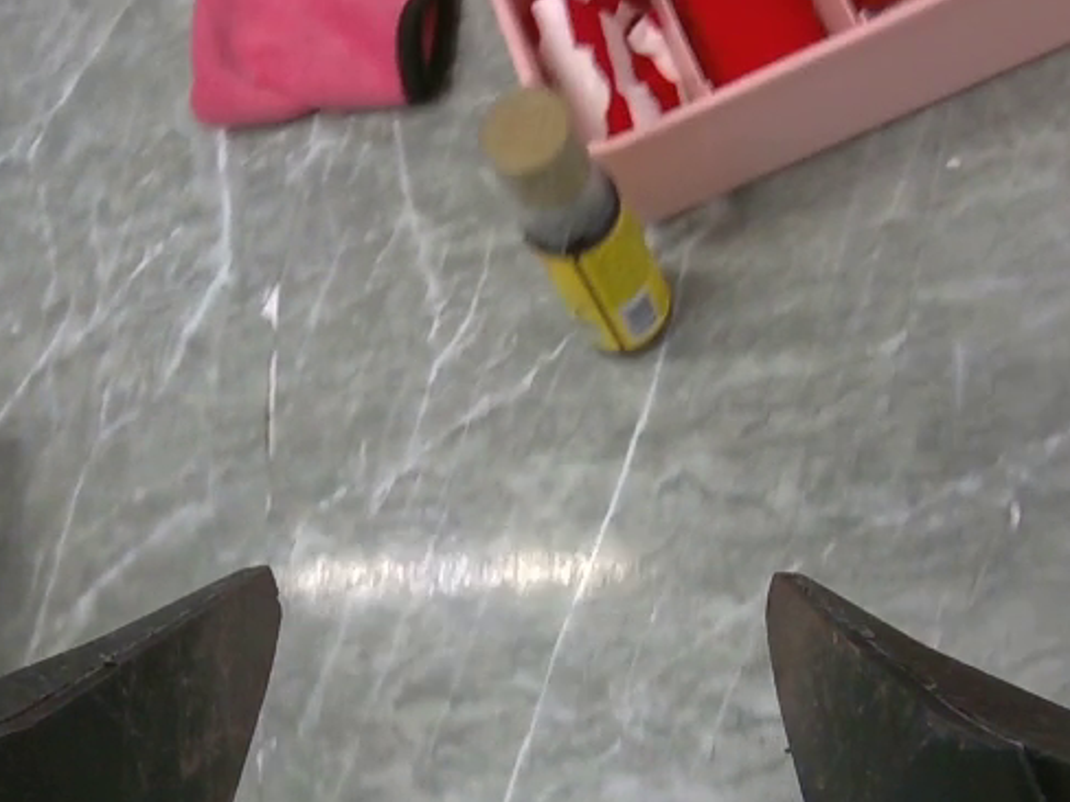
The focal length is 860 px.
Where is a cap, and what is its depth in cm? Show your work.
Position in the image: (533, 145)
Edge pixels: (510, 92), (558, 205)
Span in the image = sqrt((558 - 510)^2 + (205 - 92)^2) = 123 px
Physical span: about 3.6 cm
Distance from the camera = focal length * physical span / span in the image = 860 * 3.6 / 123 = 25.2 cm
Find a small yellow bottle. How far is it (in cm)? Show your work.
Position in the image: (590, 244)
Edge pixels: (534, 247), (616, 197)
Span in the image = sqrt((616 - 534)^2 + (247 - 197)^2) = 96 px
Physical span: about 3.2 cm
Distance from the camera = focal length * physical span / span in the image = 860 * 3.2 / 96 = 28.7 cm
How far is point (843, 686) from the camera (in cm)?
10.8
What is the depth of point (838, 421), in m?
0.360
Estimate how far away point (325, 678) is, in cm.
40.8
